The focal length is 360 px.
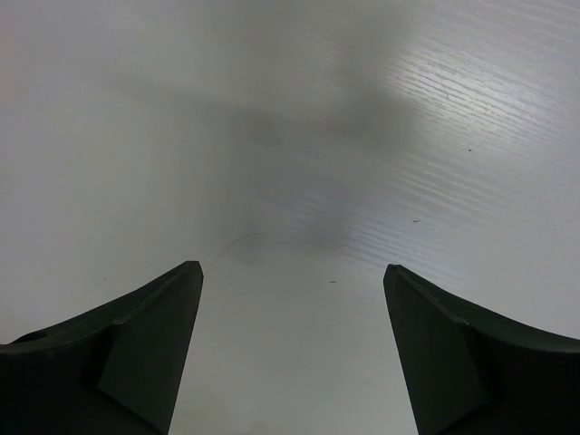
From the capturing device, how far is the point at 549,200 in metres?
0.19

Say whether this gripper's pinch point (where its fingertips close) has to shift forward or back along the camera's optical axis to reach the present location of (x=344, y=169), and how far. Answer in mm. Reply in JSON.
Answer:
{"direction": "forward", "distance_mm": 54}

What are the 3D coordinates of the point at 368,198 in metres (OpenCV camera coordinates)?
(0.042, -0.014, 0.208)

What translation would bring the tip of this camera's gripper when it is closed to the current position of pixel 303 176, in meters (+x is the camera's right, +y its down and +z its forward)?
(0.007, -0.048, 0.060)

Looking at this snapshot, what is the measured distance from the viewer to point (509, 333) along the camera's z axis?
77 millimetres

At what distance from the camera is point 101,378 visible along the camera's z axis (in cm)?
7.4

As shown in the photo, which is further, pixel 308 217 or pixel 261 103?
pixel 308 217

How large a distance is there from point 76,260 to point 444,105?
272 millimetres

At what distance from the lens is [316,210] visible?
217mm

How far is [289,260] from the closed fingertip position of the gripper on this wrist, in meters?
0.09

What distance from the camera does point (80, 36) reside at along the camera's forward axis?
0.654ft

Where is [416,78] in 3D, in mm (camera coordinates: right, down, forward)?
(60, -72, 178)

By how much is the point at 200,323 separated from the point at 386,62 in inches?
8.58

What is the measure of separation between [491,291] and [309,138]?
0.478 feet

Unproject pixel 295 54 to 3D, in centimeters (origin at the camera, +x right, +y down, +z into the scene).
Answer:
(0.0, -8.6, 18.3)

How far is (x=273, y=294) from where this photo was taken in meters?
0.25

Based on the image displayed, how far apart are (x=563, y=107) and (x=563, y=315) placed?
12.7 centimetres

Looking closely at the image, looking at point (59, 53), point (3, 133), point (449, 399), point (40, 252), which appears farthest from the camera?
point (40, 252)

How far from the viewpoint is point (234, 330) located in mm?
268

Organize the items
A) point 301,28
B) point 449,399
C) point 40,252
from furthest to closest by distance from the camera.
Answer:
1. point 40,252
2. point 301,28
3. point 449,399

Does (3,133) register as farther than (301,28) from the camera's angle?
Yes

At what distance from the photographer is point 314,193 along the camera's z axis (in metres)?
0.21

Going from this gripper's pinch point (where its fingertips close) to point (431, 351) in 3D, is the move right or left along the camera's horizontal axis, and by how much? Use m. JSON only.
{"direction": "right", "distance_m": 0.040}

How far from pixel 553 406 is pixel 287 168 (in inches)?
6.72

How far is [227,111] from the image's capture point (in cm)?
20.2

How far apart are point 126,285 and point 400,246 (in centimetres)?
20.2

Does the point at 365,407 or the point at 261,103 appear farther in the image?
the point at 365,407
